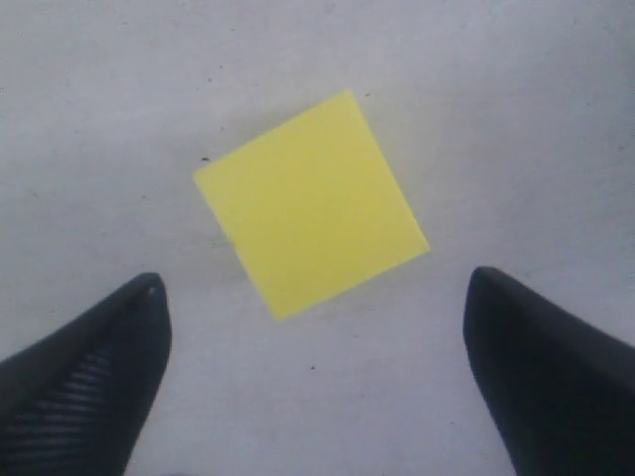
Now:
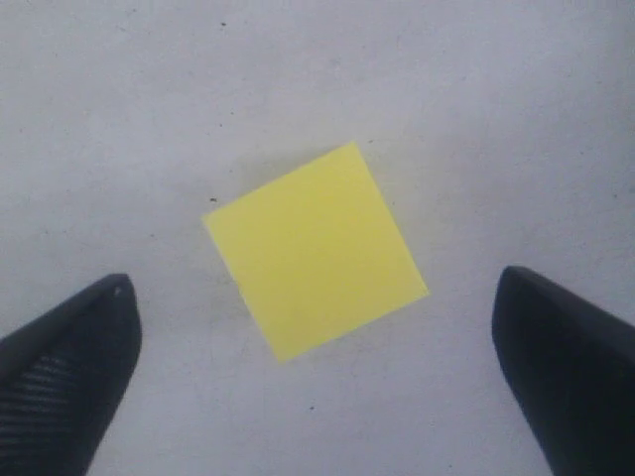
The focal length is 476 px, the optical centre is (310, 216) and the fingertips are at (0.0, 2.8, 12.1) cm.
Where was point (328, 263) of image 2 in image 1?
[324, 220]
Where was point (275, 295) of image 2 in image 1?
[270, 252]
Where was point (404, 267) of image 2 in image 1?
[403, 221]
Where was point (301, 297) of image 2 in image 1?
[297, 255]
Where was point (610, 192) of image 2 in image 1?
[615, 145]
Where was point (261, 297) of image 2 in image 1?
[256, 254]
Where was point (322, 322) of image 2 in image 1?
[319, 279]
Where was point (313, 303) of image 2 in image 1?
[309, 260]
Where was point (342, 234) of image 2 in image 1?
[338, 189]
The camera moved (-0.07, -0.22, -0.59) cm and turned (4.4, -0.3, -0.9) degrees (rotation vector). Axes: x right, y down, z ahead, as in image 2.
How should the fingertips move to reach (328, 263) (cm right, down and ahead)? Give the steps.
In image 1: (324, 220)
Lens distortion: small
With the camera's turn undone = (324, 220) rotated by (-4.4, 0.3, 0.9) degrees = (326, 257)
Disparity in y = 257 - 263 = -6 px, too small to triangulate
Depth ~ 16.7 cm
Right of the camera = (x - centre x) * depth / focal length = (328 - 310) * 16.7 / 476 = 0.6 cm
Down from the camera = (y - centre y) * depth / focal length = (263 - 216) * 16.7 / 476 = 1.6 cm
Offset = (right, down, depth) - fingertips = (0.6, 1.6, 16.7) - (0.0, 2.8, 12.1) = (0.6, -1.2, 4.6) cm
Between the fingers? no
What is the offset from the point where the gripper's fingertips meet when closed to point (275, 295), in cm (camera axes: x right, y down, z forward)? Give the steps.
In image 1: (270, 252)
Lens distortion: small
With the camera's turn undone = (270, 252) rotated by (-4.4, 0.3, 0.9) degrees = (271, 288)
Disparity in y = 288 - 295 = -7 px, too small to triangulate
Depth ~ 16.8 cm
Right of the camera = (x - centre x) * depth / focal length = (275 - 310) * 16.8 / 476 = -1.2 cm
Down from the camera = (y - centre y) * depth / focal length = (295 - 216) * 16.8 / 476 = 2.8 cm
Offset = (right, down, depth) - fingertips = (-1.2, 2.8, 16.8) - (0.0, 2.8, 12.1) = (-1.2, 0.0, 4.7) cm
Between the fingers? no
